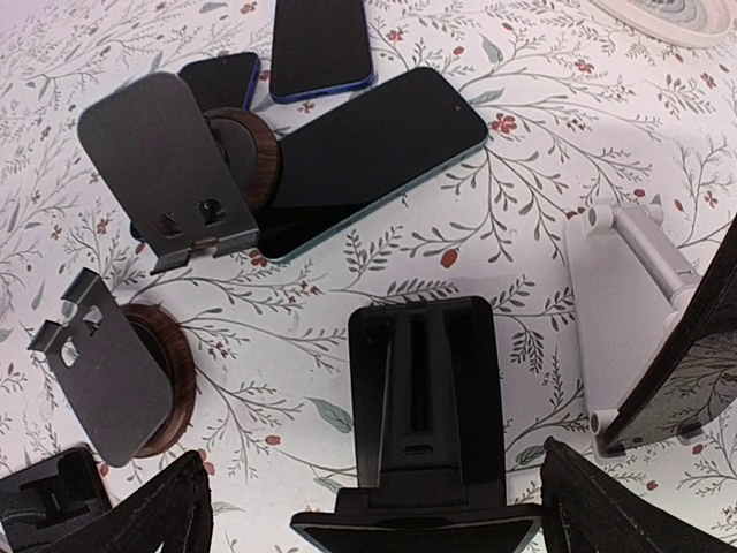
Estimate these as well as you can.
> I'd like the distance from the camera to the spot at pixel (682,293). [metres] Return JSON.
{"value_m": 0.120}
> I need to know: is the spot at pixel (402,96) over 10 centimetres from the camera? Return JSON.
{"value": true}
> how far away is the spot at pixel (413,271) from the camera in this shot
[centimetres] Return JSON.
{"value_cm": 19.9}
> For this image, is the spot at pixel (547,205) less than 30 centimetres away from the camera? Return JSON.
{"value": true}
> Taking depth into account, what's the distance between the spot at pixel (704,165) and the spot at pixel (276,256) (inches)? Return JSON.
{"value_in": 11.3}
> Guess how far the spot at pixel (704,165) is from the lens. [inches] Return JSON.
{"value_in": 7.6}
